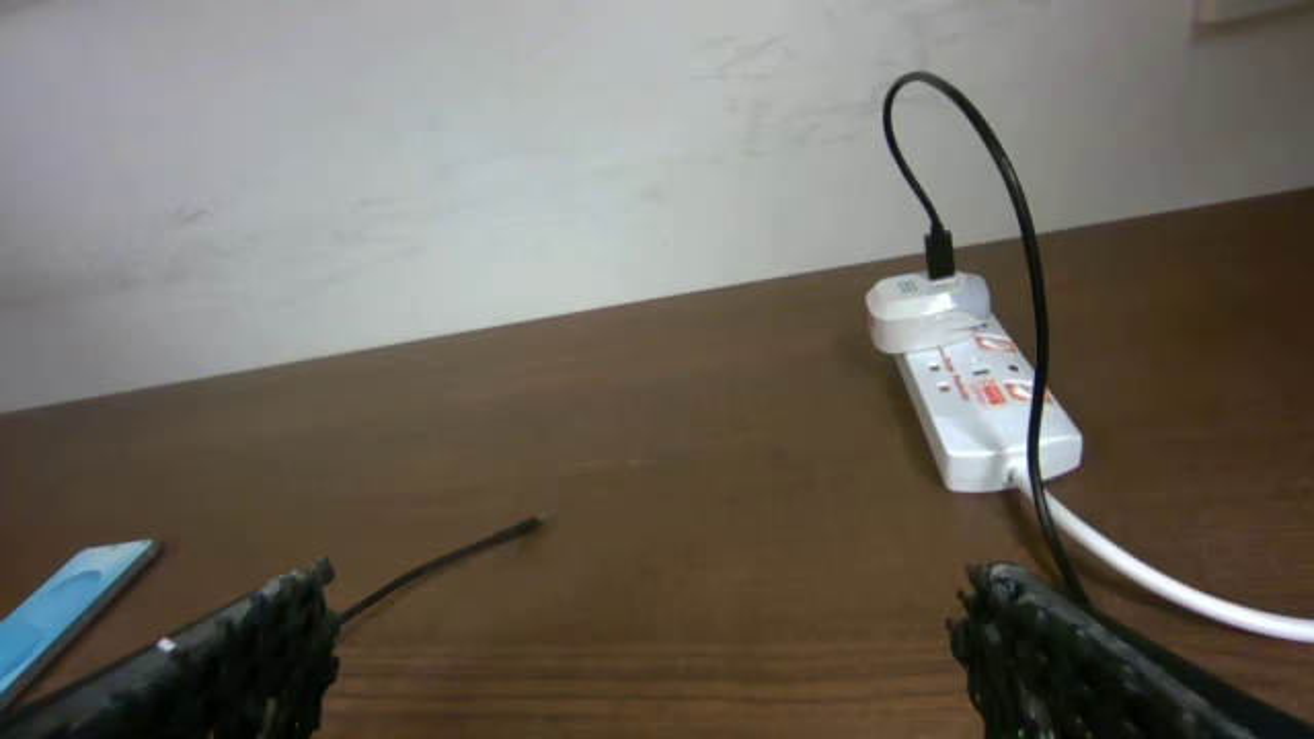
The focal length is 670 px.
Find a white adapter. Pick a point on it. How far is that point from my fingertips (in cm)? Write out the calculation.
Where the fingertips would meet: at (649, 612), depth: about 9.5 cm
White adapter: at (929, 310), depth: about 39.3 cm
Forward = object depth - fingertip depth = 39.3 - 9.5 = 29.8 cm
Right of the fingertips: about 16.4 cm
Down from the fingertips: about -6.8 cm
Straight-line distance = sqrt(forward^2 + right^2 + down^2) = sqrt(29.8^2 + 16.4^2 + (-6.8)^2) = 34.7 cm
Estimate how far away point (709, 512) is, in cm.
36.5
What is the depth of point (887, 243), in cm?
58.5
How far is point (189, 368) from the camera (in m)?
0.742
